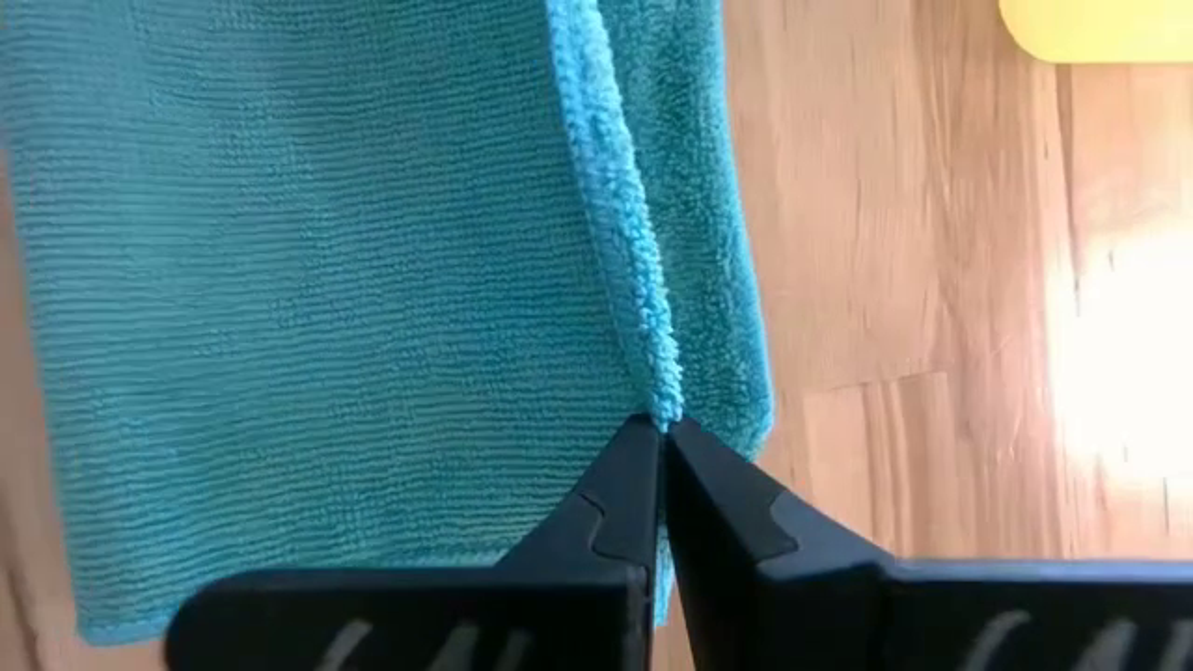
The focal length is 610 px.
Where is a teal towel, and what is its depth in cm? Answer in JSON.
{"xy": [386, 252], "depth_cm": 12.8}
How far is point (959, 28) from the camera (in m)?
0.159
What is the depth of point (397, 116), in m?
0.128
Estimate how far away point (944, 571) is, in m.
0.036
